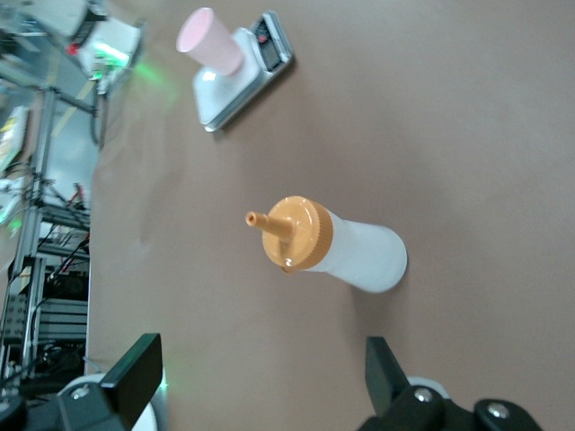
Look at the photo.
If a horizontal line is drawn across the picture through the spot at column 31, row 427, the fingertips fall above it.
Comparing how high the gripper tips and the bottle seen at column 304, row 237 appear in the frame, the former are lower.
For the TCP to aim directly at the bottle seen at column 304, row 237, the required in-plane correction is 0.022 m to the right and 0.036 m up.
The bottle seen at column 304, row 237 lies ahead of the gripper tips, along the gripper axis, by 0.084 m.
